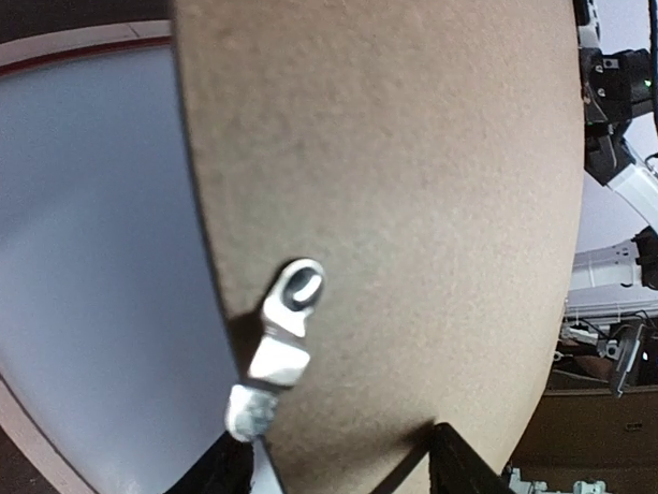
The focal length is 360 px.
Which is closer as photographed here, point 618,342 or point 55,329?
point 55,329

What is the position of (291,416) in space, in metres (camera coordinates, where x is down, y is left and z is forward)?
(0.031, 0.007, 0.062)

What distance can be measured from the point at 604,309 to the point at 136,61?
3.266ft

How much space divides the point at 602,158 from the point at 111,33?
0.481 metres

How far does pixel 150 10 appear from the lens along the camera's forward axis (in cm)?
22.2

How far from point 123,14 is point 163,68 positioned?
0.188ft

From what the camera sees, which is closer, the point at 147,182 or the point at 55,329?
the point at 55,329

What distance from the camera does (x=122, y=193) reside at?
0.200m

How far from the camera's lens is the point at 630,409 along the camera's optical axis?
6.577 feet

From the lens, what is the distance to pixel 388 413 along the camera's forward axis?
83 millimetres

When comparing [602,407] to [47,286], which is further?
[602,407]

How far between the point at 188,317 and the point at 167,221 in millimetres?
65

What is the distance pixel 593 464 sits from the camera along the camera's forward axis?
73.68 inches

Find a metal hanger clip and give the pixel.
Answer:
[288,330]

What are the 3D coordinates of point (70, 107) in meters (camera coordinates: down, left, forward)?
(-0.086, 0.158, 0.172)

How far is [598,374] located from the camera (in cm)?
122.8

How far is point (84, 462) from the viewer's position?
151 mm

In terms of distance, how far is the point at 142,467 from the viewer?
17.8cm
